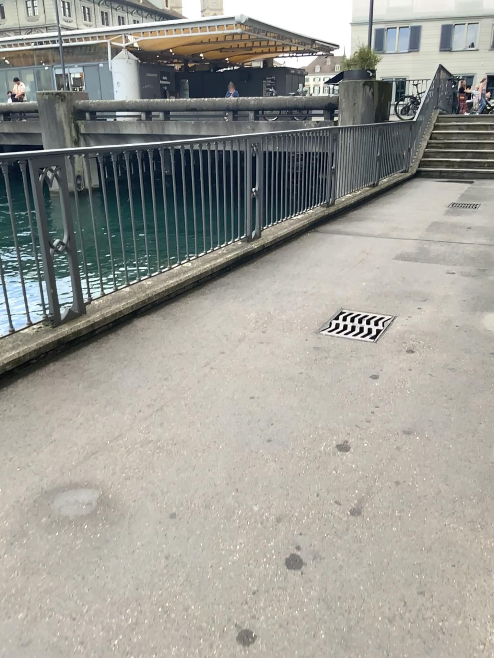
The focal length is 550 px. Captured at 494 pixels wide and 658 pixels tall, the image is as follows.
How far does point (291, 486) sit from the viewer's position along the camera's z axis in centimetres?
208

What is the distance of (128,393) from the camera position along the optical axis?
2.80 m

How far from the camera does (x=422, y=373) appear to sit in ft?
9.85

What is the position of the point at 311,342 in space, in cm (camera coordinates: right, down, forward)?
(41, 13, 344)

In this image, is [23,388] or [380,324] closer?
[23,388]

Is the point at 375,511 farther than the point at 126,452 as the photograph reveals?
No

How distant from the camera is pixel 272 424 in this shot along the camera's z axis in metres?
2.51

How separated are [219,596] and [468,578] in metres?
0.75

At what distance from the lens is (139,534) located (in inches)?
72.6

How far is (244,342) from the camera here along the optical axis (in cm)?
344

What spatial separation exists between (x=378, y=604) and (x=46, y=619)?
94cm

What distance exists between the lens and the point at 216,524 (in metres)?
1.89

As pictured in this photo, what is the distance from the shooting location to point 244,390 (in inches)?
111

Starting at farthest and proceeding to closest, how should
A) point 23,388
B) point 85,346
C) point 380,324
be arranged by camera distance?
1. point 380,324
2. point 85,346
3. point 23,388

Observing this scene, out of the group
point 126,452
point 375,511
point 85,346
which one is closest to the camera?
point 375,511

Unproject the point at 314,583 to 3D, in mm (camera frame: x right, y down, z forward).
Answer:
(204, 785, 1645)

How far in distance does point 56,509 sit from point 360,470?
115 cm

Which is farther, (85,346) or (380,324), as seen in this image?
(380,324)

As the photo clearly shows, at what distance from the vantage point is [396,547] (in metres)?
1.78

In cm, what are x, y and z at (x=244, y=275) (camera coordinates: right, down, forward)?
(-1, -42, 487)

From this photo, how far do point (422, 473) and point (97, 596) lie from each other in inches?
49.6

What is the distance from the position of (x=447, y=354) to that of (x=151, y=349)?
1759mm

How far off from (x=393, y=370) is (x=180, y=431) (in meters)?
1.28
